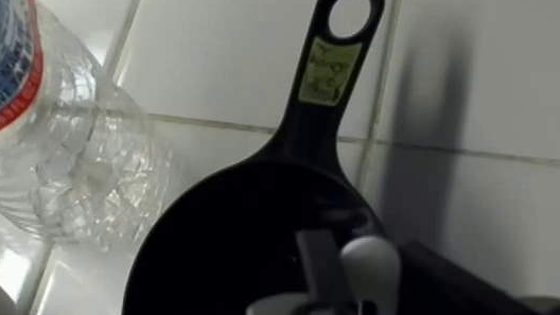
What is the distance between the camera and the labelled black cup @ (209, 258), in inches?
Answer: About 10 in.
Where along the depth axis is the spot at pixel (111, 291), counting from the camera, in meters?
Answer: About 0.28 m.
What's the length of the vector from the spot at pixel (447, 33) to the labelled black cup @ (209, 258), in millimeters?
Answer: About 129 mm.
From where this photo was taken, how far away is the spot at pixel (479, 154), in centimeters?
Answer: About 28 cm.
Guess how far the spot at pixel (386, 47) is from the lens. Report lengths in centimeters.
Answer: About 31 cm.
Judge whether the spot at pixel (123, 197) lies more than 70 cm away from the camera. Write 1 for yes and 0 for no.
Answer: 0
